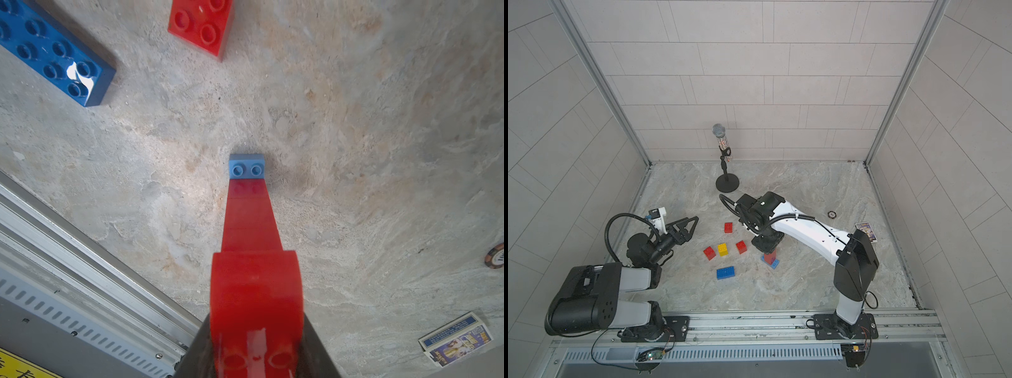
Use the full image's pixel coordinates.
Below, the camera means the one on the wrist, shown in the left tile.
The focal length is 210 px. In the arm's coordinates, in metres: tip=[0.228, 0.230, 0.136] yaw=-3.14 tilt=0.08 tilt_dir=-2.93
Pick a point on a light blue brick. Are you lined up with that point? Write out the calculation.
Light blue brick: pixel (246, 167)
Going straight down, the gripper lands at: (246, 193)
Gap right in the image ≈ -0.001 m
Gap up in the image ≈ 0.031 m
Image right, in the arm's axes = (cos(yaw), sin(yaw)) = (cos(-3.14), sin(-3.14)) = (-1.000, -0.002)
Image up, in the arm's axes = (-sin(yaw), cos(yaw)) = (0.002, -1.000)
Move = gap right × image right + gap up × image up = -0.001 × (-1.000, -0.002) + 0.031 × (0.002, -1.000) = (0.001, -0.031) m
Target = tip + move = (0.228, 0.230) + (0.001, -0.031) = (0.229, 0.199) m
Length of the move = √(0.001² + (-0.031)²) = 0.031 m
Lined up (within 0.02 m)? 0.031 ≥ 0.02, so no
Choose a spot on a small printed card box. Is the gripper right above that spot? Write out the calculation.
Small printed card box: pixel (455, 339)
Going straight down, the gripper lands at: (246, 193)
Gap right in the image ≈ 0.322 m
Gap up in the image ≈ -0.234 m
Image right, in the arm's axes = (cos(yaw), sin(yaw)) = (cos(-3.14), sin(-3.14)) = (-1.000, -0.002)
Image up, in the arm's axes = (-sin(yaw), cos(yaw)) = (0.002, -1.000)
Move = gap right × image right + gap up × image up = 0.322 × (-1.000, -0.002) + (-0.234) × (0.002, -1.000) = (-0.322, 0.233) m
Target = tip + move = (0.228, 0.230) + (-0.322, 0.233) = (-0.094, 0.463) m
Length of the move = √((-0.322)² + 0.233²) = 0.397 m
Lined up (within 0.02 m)? 0.397 ≥ 0.02, so no
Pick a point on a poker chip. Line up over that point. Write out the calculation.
Poker chip: pixel (502, 254)
Going straight down, the gripper lands at: (246, 193)
Gap right in the image ≈ 0.330 m
Gap up in the image ≈ -0.089 m
Image right, in the arm's axes = (cos(yaw), sin(yaw)) = (cos(-3.14), sin(-3.14)) = (-1.000, -0.002)
Image up, in the arm's axes = (-sin(yaw), cos(yaw)) = (0.002, -1.000)
Move = gap right × image right + gap up × image up = 0.330 × (-1.000, -0.002) + (-0.089) × (0.002, -1.000) = (-0.330, 0.088) m
Target = tip + move = (0.228, 0.230) + (-0.330, 0.088) = (-0.102, 0.318) m
Length of the move = √((-0.330)² + 0.088²) = 0.342 m
Lined up before the move (within 0.02 m)? 0.342 ≥ 0.02, so no
